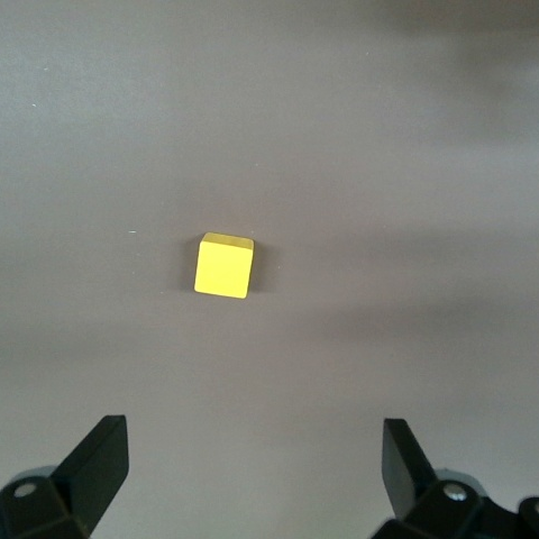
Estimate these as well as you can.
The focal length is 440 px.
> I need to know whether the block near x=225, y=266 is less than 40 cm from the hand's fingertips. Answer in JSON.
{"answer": true}
